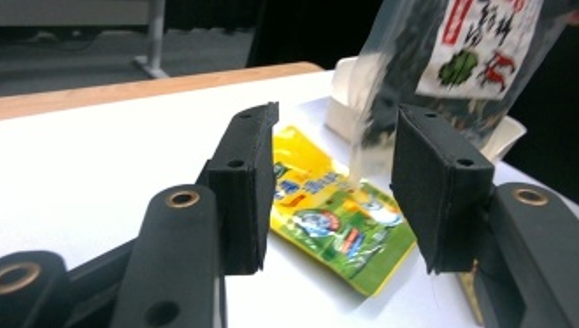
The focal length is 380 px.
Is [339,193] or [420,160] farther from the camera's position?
[339,193]

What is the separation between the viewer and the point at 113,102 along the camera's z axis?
0.468 m

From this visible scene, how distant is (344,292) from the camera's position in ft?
1.022

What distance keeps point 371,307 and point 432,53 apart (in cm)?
20.0

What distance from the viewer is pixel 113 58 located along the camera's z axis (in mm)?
1985

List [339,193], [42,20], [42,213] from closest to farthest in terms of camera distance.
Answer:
[42,213]
[339,193]
[42,20]

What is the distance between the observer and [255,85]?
1.952ft

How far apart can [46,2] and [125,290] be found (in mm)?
1873

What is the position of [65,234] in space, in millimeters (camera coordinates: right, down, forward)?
(-165, 52, 292)

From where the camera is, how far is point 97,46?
2047 millimetres

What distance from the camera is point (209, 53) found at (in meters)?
2.356

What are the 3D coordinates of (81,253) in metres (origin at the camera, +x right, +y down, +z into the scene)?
(-0.148, 0.064, 0.281)

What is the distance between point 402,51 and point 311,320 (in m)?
0.199

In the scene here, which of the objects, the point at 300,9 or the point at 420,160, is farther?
the point at 300,9

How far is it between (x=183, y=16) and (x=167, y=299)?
8.660ft

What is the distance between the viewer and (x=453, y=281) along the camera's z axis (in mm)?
351

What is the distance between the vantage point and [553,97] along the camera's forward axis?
63.0 cm

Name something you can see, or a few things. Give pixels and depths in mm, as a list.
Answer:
- yellow-green snack pouch (337,211): 359 mm
